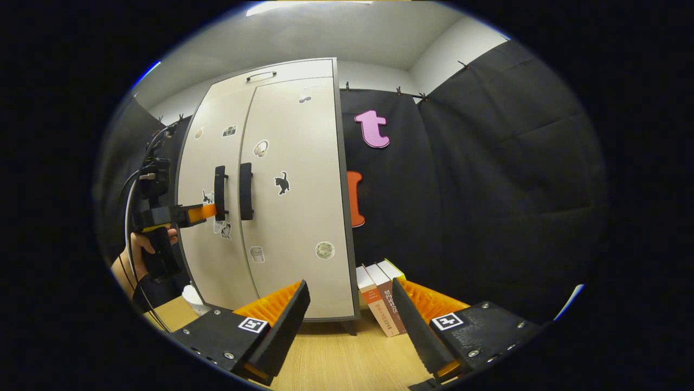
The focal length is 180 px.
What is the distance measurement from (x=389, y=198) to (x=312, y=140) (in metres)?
0.594

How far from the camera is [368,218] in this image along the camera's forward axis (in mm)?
865

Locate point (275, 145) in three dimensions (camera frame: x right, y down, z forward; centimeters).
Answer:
(-18.0, -15.3, 38.5)

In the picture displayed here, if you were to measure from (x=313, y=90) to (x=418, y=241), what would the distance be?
0.919 m

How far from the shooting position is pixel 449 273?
0.776 metres

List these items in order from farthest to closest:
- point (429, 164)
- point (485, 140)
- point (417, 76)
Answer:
1. point (417, 76)
2. point (429, 164)
3. point (485, 140)

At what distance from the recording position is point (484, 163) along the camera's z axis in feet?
1.983

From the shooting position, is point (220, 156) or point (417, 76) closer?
point (220, 156)

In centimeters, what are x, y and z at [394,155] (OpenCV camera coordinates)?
(26.2, -28.5, 91.4)

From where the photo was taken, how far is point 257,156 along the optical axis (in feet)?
1.236

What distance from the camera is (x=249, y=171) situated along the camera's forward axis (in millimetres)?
345

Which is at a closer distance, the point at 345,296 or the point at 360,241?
the point at 345,296

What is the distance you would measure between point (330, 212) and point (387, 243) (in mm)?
578

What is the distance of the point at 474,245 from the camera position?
0.657m

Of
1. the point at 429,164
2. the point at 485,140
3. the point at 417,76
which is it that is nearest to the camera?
the point at 485,140

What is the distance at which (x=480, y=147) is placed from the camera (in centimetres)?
61.8

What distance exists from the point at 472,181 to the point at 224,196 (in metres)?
0.992

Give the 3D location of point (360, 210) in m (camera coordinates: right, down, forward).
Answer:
(0.061, 0.063, 0.865)

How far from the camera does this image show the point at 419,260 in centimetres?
85.6

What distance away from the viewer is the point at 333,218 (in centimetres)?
38.5

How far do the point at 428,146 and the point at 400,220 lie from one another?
1.784 feet

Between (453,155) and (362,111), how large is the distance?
2.009 ft

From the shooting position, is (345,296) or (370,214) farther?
(370,214)
